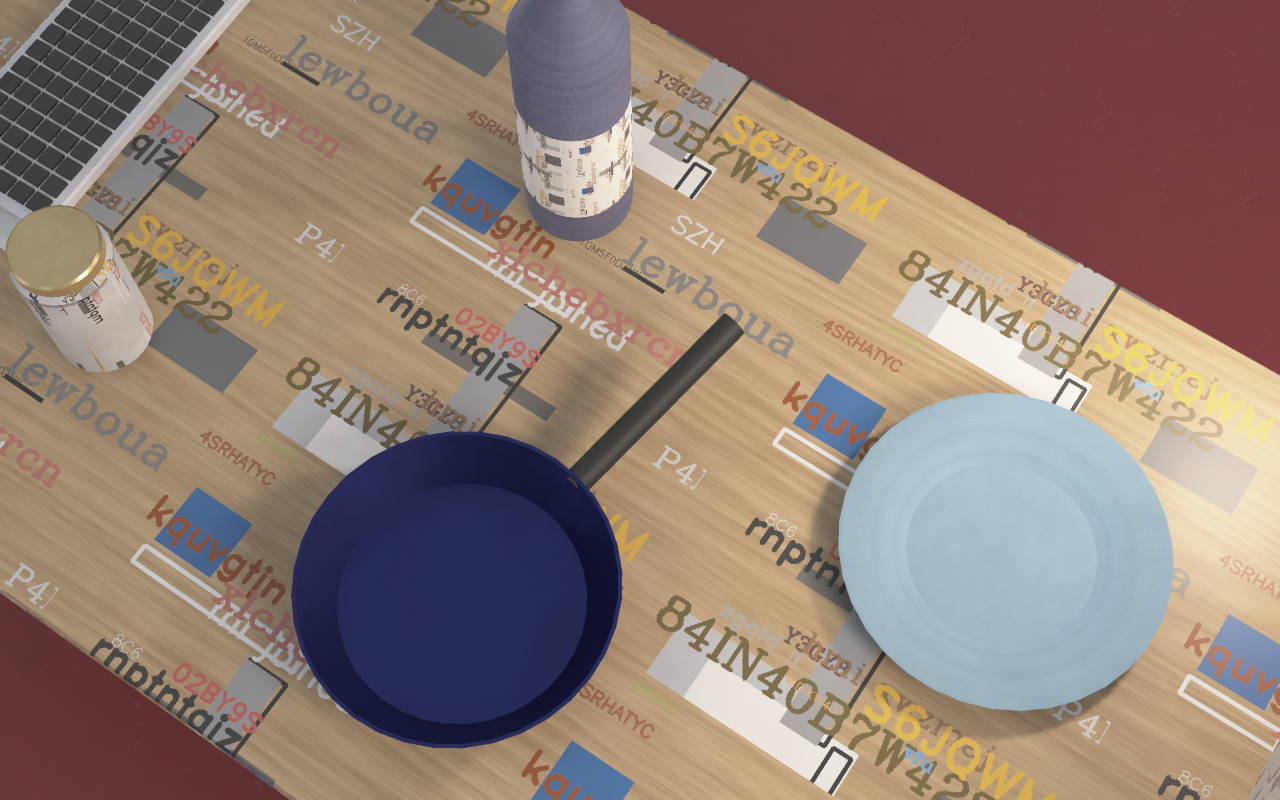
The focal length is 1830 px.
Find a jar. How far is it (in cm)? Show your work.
Location: (79, 288)
Opposite edges: (35, 313), (123, 263)
Apparent size = sqrt((123 - 35)^2 + (313 - 263)^2) = 101 px
Actual size ≈ 7.2 cm
Depth = focal length * actual size / apparent size = 1830 * 7.2 / 101 = 130.5 cm
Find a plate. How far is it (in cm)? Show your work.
Location: (1006, 551)
Opposite edges: (862, 460), (1149, 642)
Apparent size = sqrt((1149 - 862)^2 + (642 - 460)^2) = 340 px
Actual size ≈ 24.7 cm
Depth = focal length * actual size / apparent size = 1830 * 24.7 / 340 = 132.9 cm
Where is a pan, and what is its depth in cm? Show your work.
Location: (471, 576)
Opposite edges: (500, 435), (594, 671)
Apparent size = sqrt((594 - 500)^2 + (671 - 435)^2) = 254 px
Actual size ≈ 19.4 cm
Depth = focal length * actual size / apparent size = 1830 * 19.4 / 254 = 139.8 cm
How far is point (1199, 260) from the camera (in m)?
2.250
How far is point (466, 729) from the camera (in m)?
1.315
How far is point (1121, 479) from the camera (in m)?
1.389
